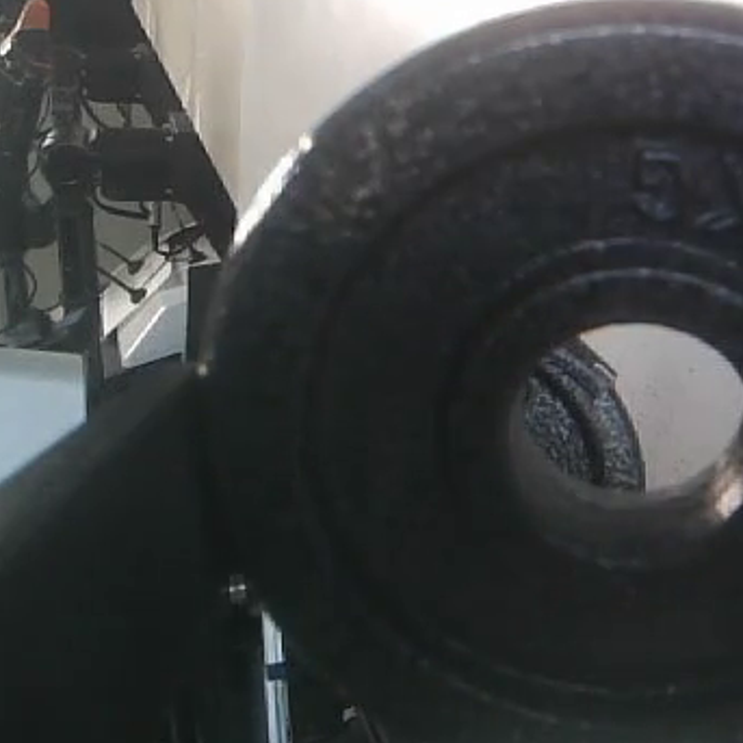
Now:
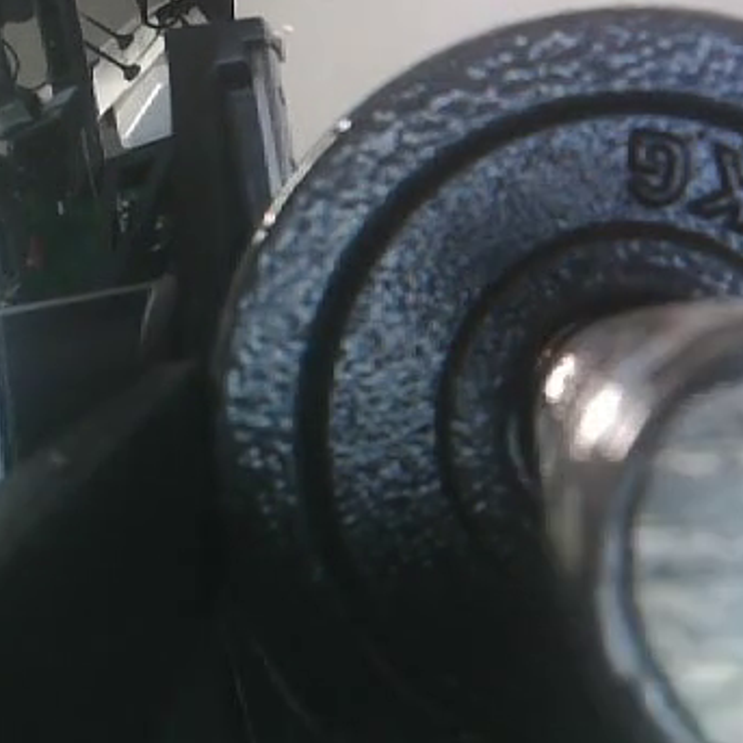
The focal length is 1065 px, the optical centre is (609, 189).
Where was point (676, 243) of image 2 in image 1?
moved
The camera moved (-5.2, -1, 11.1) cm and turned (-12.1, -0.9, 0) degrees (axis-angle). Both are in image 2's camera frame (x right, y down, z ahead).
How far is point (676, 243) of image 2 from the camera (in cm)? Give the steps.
Match in image 1: it moved, so can't triangulate
Depth ≈ 9.4 cm
